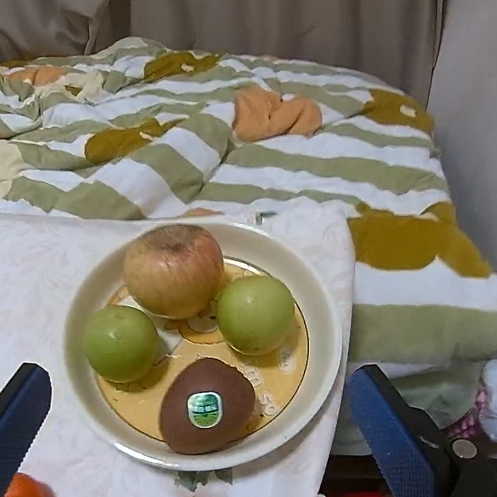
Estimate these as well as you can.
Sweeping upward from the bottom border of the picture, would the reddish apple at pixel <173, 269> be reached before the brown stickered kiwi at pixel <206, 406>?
No
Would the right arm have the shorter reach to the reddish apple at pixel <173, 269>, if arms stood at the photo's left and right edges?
No
